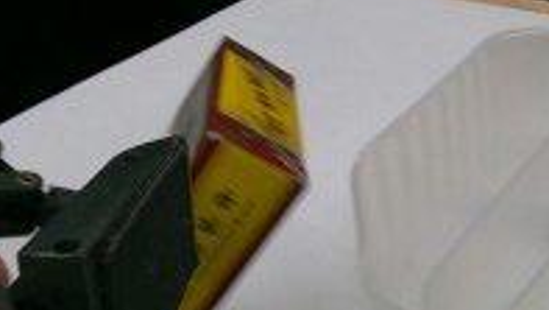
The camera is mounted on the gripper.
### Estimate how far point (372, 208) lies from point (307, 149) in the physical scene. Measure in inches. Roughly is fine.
~6 inches

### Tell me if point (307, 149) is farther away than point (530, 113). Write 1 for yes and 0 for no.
1

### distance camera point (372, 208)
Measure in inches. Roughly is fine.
Roughly 9 inches.

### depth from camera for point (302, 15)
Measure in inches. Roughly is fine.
It's about 22 inches away.

